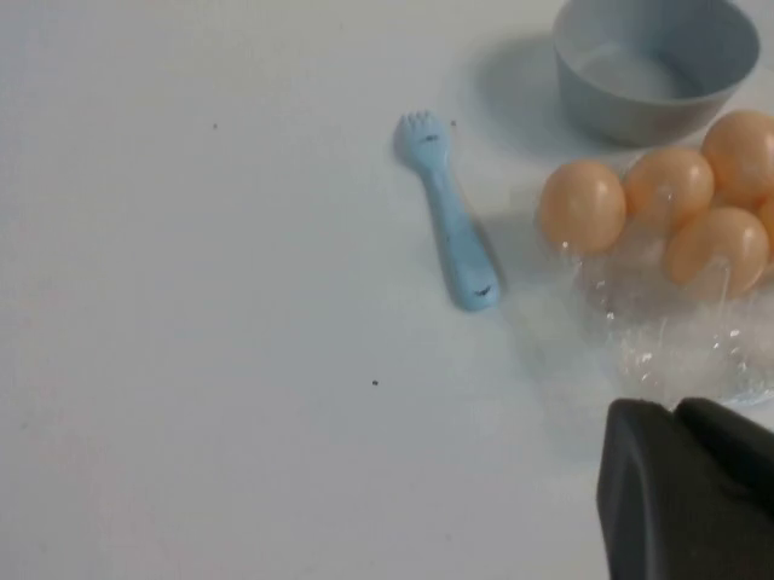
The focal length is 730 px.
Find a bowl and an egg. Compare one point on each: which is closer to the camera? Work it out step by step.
Bowl: at (648, 67), depth ≈ 48.9 cm
Egg: at (582, 214), depth ≈ 36.0 cm
Compare the depths: 36.0 < 48.9
Closer to the camera: egg
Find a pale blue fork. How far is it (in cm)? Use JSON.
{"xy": [426, 139], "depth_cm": 46.0}
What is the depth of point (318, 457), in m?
0.356
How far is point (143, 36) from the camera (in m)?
0.566
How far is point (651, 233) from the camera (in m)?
0.379
